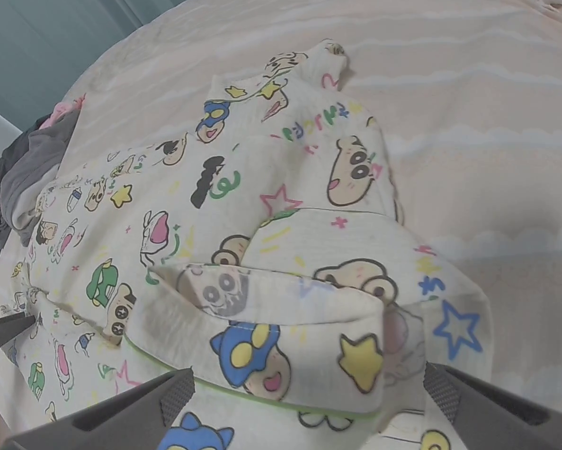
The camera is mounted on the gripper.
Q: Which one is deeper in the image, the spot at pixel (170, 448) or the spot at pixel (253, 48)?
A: the spot at pixel (253, 48)
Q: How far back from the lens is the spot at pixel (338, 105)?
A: about 15.9 cm
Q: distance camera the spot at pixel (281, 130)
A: about 15.0 cm
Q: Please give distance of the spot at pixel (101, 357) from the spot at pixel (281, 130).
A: about 20.3 cm
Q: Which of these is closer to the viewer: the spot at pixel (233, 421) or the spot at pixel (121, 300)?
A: the spot at pixel (233, 421)
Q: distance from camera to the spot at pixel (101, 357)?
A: about 14.2 cm
